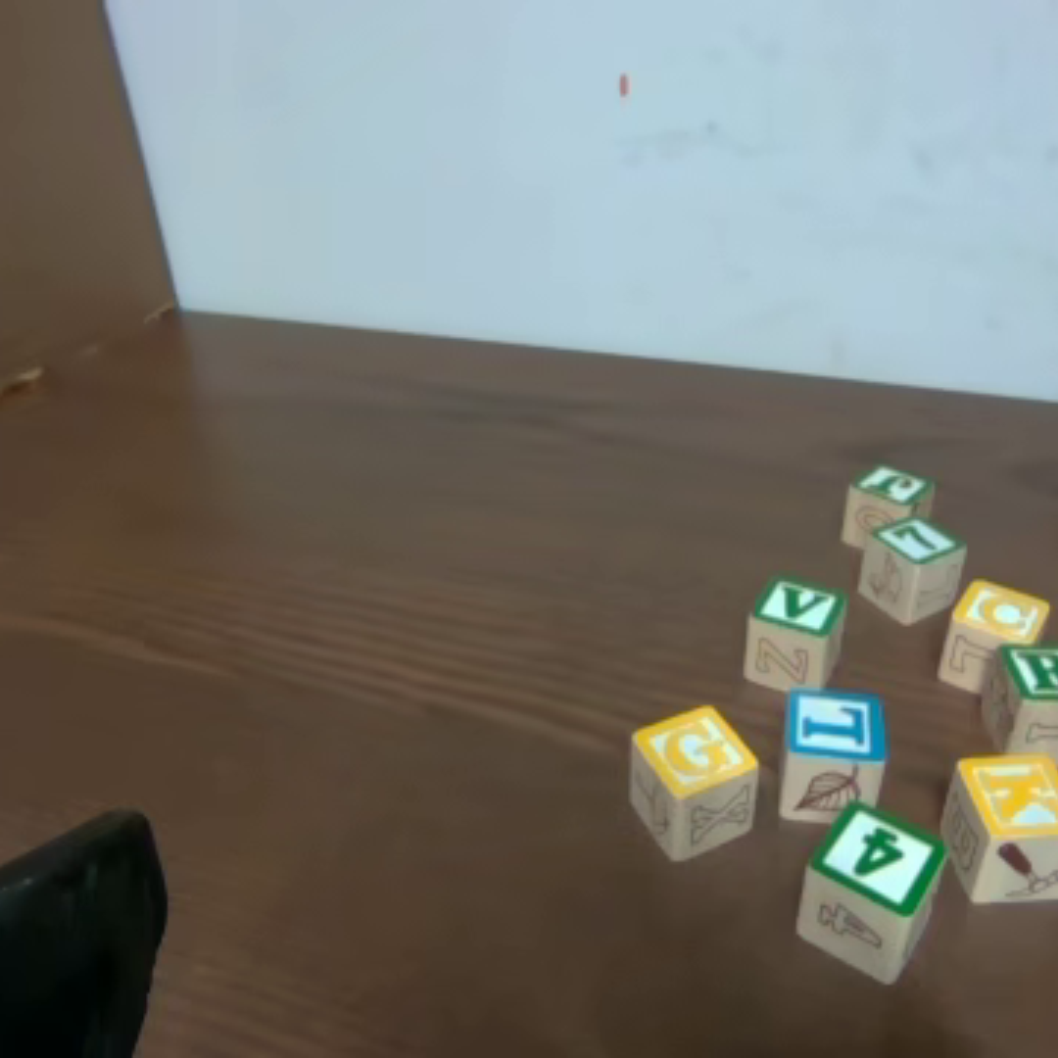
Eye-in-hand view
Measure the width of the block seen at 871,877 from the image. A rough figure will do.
~3cm
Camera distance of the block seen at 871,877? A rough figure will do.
~26cm
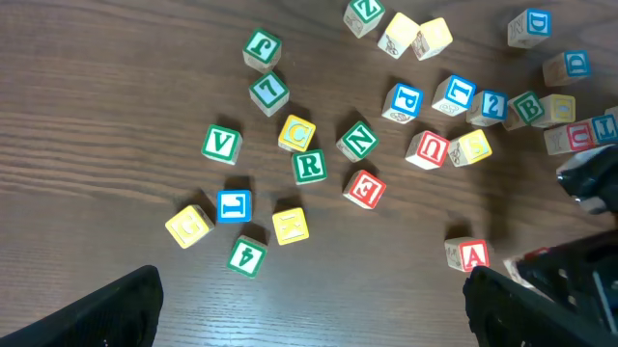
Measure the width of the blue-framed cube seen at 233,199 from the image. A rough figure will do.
~3cm
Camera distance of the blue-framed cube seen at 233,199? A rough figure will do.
~30cm
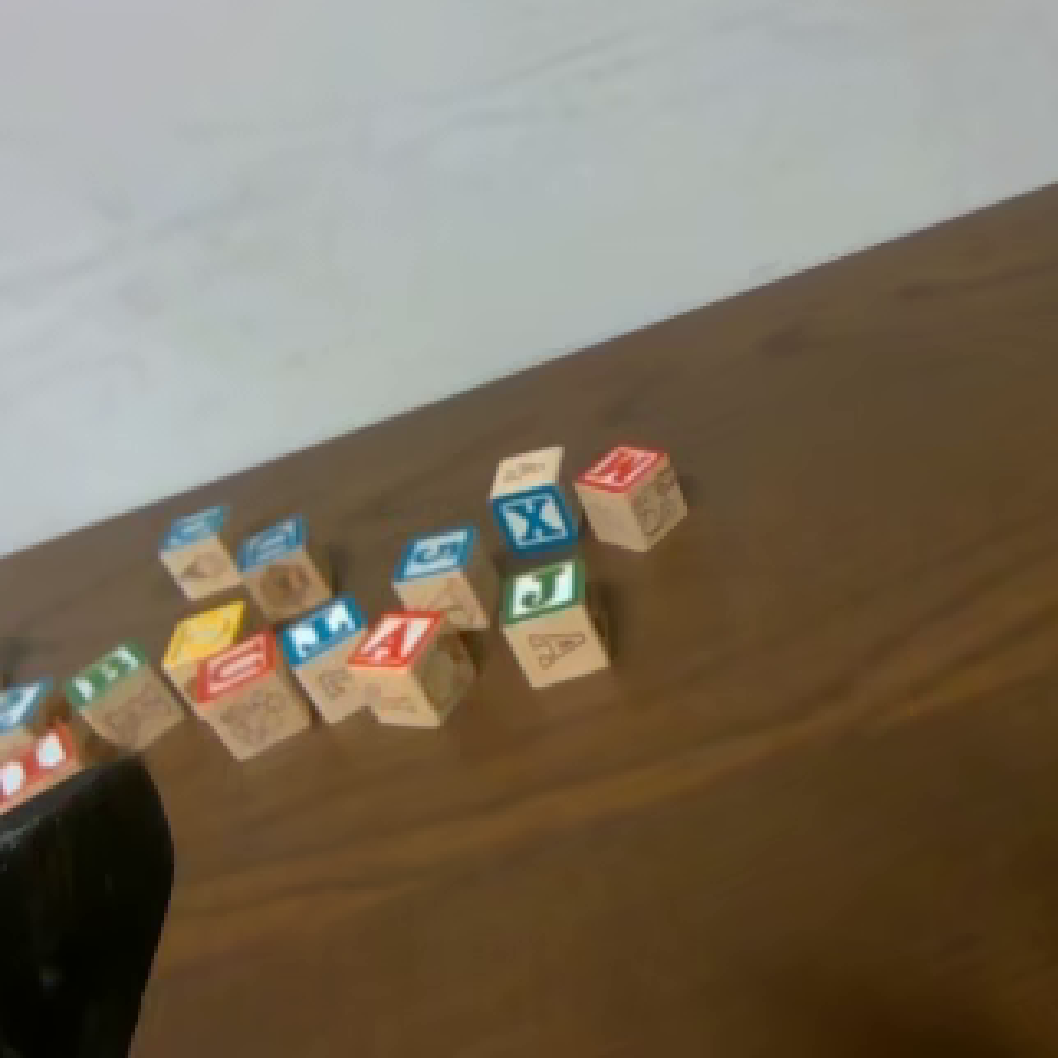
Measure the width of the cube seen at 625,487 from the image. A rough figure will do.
~4cm
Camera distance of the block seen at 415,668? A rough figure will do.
~37cm
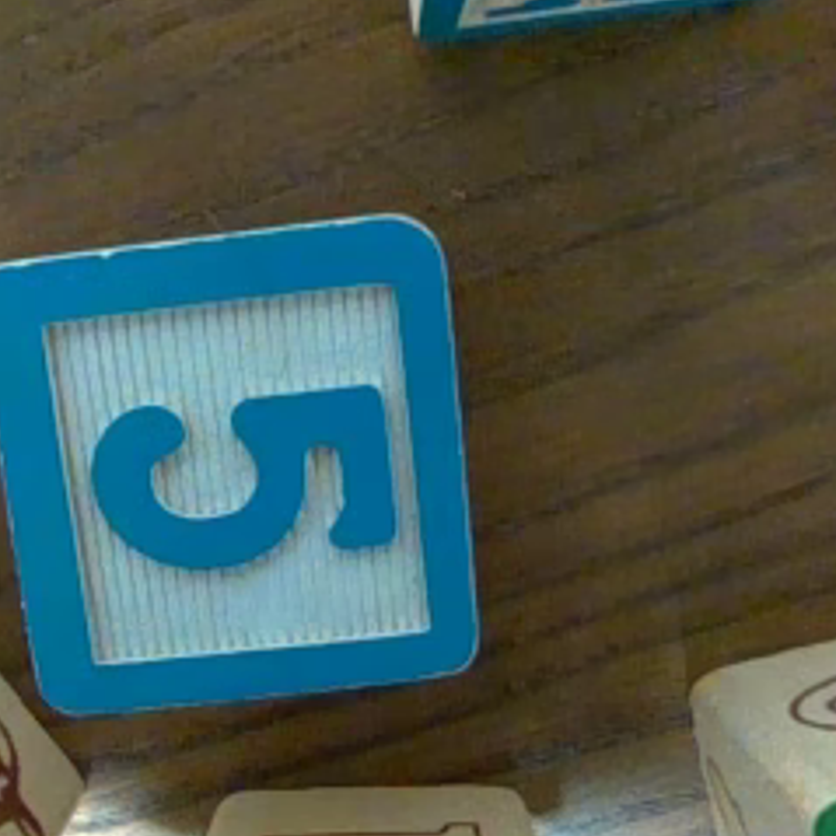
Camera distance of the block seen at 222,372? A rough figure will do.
~7cm
